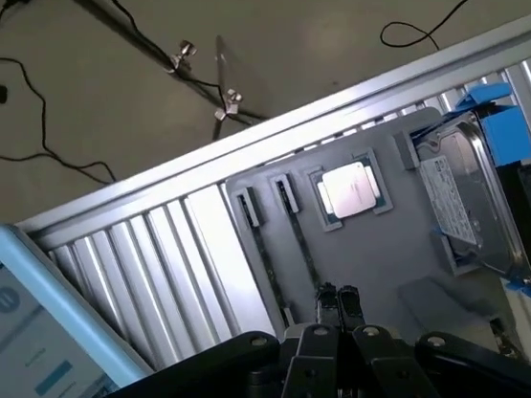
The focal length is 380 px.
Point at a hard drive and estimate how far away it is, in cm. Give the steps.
Position in the image: (490, 211)
Edge pixels: (456, 116), (516, 280)
Apparent size = √((516 − 456)² + (280 − 116)²) = 175 px
True size ≈ 9.7 cm
Depth = focal length × true size / apparent size = 380 × 9.7 / 175 = 21.1 cm
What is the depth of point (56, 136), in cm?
119.8
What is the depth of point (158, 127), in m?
1.18
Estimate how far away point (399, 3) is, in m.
1.16
